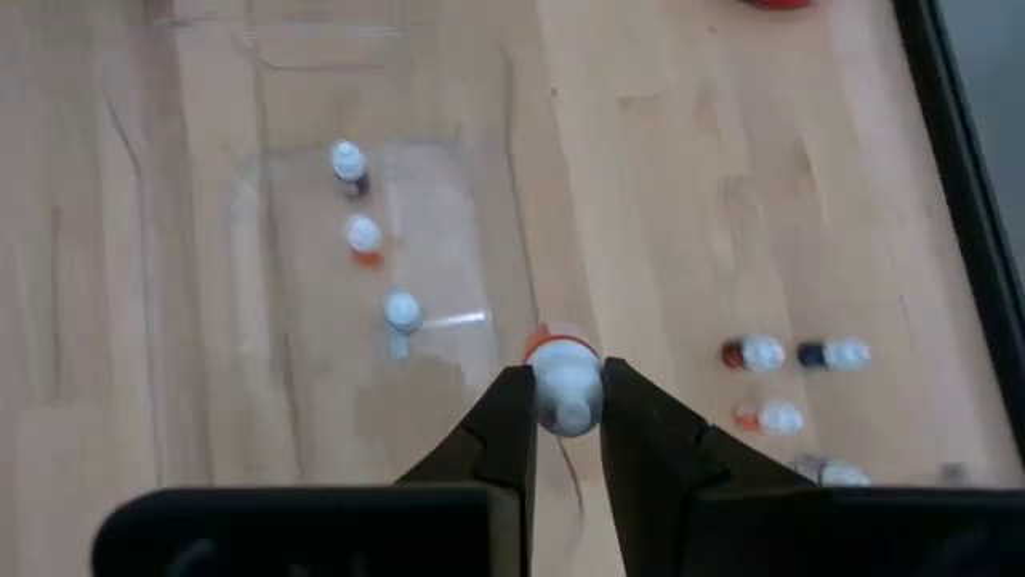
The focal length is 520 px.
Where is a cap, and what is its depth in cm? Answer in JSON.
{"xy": [346, 157], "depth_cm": 28.4}
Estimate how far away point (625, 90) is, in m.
0.366
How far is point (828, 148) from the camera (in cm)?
38.6
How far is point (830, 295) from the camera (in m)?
0.365
